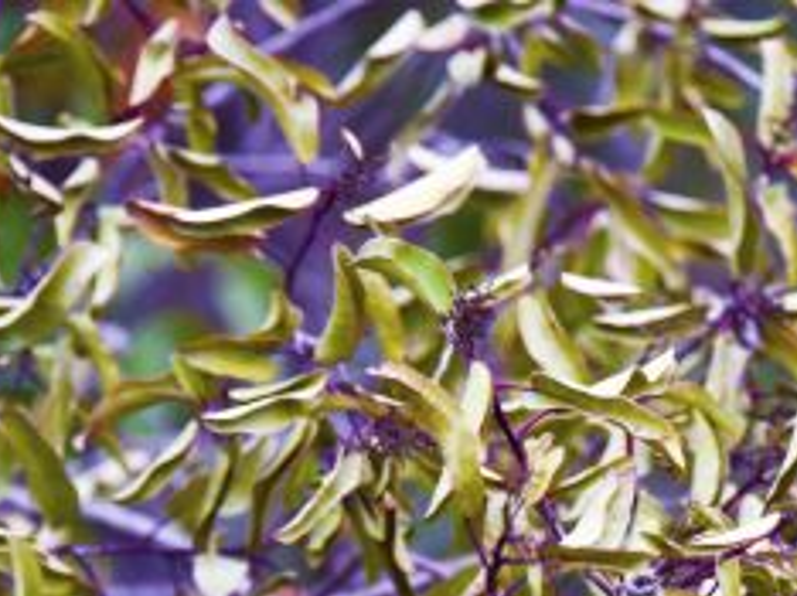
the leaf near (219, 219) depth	106.3 cm.
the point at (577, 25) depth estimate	130.4 cm.
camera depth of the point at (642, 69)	131.0 cm.
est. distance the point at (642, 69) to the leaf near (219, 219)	30.6 cm.
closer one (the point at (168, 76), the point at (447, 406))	The point at (447, 406).
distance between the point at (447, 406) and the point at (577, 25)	37.8 cm.
